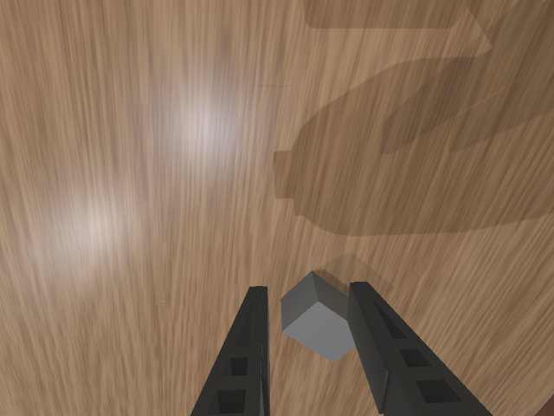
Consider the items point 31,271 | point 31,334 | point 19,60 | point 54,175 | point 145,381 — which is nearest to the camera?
point 19,60

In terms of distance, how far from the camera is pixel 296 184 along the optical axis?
14.0 centimetres

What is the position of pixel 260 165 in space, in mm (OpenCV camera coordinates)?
(-8, -21, 136)

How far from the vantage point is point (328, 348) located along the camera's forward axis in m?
0.15

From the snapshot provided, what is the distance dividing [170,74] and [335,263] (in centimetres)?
12.6

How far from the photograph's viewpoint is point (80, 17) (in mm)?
110

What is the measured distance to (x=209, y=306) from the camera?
17.2cm

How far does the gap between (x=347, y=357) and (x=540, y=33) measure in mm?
202

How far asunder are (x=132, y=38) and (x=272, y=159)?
0.247 ft

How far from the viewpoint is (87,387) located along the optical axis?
0.659 ft

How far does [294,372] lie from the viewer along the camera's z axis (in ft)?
0.65

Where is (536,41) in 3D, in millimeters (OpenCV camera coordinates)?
(108, -70, 116)

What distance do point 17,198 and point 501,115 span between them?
237mm

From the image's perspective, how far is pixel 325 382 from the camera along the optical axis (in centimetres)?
20.4

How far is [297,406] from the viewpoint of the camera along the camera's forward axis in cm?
21.5

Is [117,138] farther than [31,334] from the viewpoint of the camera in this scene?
No

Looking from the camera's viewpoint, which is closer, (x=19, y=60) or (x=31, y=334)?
(x=19, y=60)
